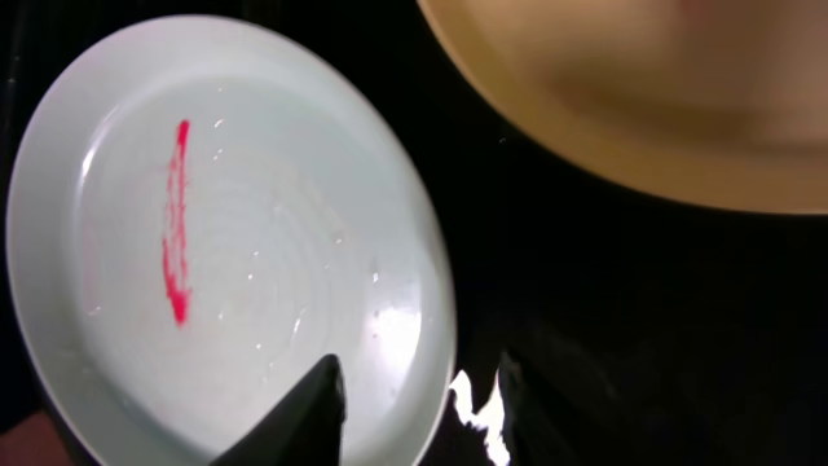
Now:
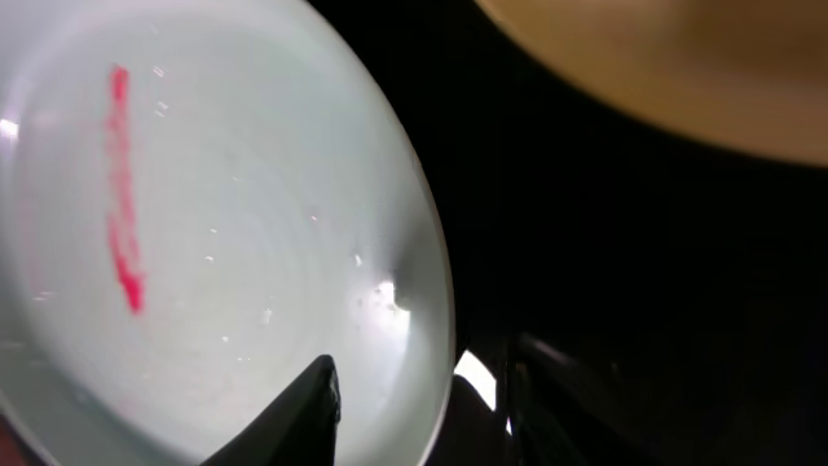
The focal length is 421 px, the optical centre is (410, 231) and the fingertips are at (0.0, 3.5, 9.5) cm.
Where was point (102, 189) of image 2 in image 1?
[160, 218]
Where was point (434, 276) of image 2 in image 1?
[440, 292]
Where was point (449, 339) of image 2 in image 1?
[452, 344]
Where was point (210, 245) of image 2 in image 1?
[250, 265]
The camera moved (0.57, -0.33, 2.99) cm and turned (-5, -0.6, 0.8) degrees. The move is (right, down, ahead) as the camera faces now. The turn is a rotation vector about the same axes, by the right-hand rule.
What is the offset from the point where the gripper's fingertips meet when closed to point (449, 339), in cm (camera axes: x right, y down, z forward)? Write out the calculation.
In image 1: (452, 344)
Lens distortion: small
With the camera's turn undone = (452, 344) rotated by (5, 0.6, -0.8) degrees = (457, 305)
Disparity in y = 305 − 339 = -34 px
Pixels from centre = 305 − 231 = 74 px
Depth = (focal length × move down − pixels from centre × move ahead) ÷ disparity = (421 × (-0.33) − 74 × 2.99) ÷ (-34) = (-138.93 − 221.26) ÷ (-34) = -360.19 ÷ (-34) = 10.6 cm
Right of the camera = (x − centre x) × depth ÷ focal length = (449 − 410) × 10.6 ÷ 421 = 1.0 cm
Down from the camera = (y − centre y) × depth ÷ focal length = (339 − 231) × 10.6 ÷ 421 = 2.7 cm
Offset = (right, down, depth) − fingertips = (1.0, 2.7, 10.6) − (0.0, 3.5, 9.5) = (1.0, -0.8, 1.1) cm
Between the fingers? maybe
